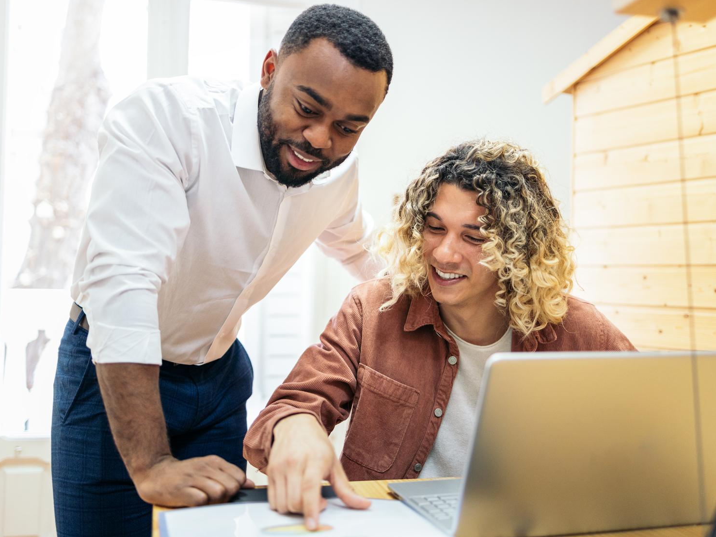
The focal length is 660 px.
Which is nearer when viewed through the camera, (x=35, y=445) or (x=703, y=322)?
(x=703, y=322)

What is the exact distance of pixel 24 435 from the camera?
8.12 ft

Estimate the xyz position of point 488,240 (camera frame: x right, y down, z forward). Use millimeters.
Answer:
(273, -59, 1366)

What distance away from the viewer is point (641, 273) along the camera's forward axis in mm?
2220

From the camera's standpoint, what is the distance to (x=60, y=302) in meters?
2.50

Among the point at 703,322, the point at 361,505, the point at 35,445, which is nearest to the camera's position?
the point at 361,505

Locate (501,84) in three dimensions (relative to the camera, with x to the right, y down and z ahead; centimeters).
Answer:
(64, -82, 291)

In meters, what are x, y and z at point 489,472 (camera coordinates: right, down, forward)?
(0.14, 0.22, 0.71)

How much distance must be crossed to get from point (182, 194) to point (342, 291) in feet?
5.31

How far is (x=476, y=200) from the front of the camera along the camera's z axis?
4.52 ft

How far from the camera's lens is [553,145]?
3001mm

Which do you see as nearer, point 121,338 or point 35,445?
point 121,338

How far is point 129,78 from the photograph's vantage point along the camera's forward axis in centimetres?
255

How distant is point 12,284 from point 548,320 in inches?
79.2

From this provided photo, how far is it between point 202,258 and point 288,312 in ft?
4.50

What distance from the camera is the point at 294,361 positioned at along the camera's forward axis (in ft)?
8.84

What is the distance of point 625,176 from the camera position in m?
2.28

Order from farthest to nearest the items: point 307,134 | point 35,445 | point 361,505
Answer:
point 35,445
point 307,134
point 361,505

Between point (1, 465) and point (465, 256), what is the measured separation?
2049 millimetres

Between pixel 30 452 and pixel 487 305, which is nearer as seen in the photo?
pixel 487 305

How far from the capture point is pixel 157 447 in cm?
95

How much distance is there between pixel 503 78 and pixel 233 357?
1.98 metres

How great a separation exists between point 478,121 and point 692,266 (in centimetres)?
123
